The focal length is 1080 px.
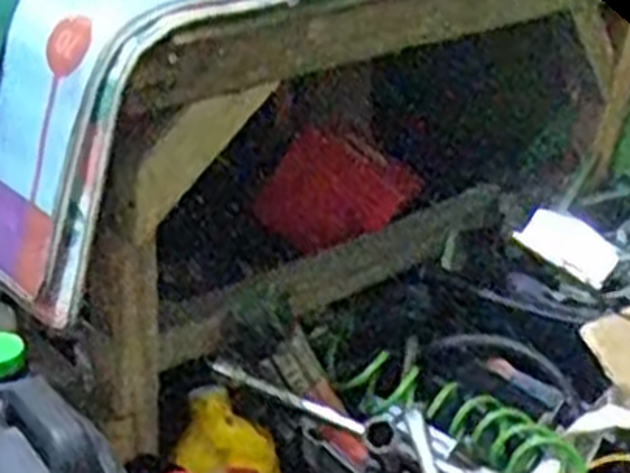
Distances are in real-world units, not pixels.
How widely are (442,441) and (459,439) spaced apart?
2.0 cm

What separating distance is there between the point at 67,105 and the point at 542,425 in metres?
0.520

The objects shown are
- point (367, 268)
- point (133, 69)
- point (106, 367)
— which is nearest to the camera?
point (133, 69)

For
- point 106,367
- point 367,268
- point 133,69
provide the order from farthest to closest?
point 367,268 → point 106,367 → point 133,69

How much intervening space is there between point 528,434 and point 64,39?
0.545 meters

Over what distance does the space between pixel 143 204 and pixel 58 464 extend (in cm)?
21.0

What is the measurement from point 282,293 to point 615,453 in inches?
13.65

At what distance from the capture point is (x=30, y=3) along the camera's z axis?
2.792ft

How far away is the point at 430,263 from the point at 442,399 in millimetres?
186

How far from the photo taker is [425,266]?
1196 millimetres

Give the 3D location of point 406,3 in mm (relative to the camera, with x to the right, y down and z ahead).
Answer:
(78, -200, 953)

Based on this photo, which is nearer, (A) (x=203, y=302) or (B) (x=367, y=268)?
(A) (x=203, y=302)

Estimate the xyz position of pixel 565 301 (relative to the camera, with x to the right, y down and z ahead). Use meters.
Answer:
(0.260, 0.068, 1.145)

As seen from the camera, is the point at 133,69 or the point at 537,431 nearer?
the point at 133,69

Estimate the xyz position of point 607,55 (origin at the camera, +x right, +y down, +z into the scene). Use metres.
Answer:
(0.310, -0.192, 1.188)

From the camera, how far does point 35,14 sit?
84.4 centimetres

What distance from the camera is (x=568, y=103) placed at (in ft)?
4.026

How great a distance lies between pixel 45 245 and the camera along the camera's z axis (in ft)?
2.700

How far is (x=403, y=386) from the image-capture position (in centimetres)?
109.2

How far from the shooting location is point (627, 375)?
1002mm

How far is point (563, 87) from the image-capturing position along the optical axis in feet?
4.000

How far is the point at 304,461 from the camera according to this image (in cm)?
103.3

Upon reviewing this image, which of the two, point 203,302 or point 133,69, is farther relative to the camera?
point 203,302
